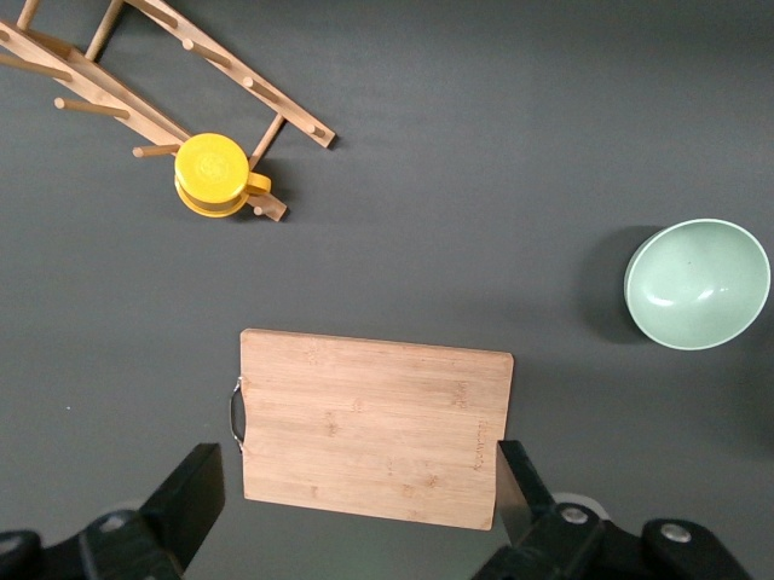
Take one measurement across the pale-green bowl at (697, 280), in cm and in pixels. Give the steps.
Real size ≈ 12.7 cm
Opposite edges: (670, 227), (726, 340)
Size in pixels = √((726 - 670)² + (340 - 227)²) = 126 px
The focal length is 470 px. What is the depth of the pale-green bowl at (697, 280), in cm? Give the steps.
Depth = focal length × real size / size in pixels = 470 × 12.7 / 126 = 47.4 cm
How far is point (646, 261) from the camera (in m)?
0.500
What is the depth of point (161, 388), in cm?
61.6
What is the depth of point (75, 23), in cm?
52.7
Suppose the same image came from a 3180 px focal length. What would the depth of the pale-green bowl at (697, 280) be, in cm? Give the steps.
Depth = focal length × real size / size in pixels = 3180 × 12.7 / 126 = 320.5 cm
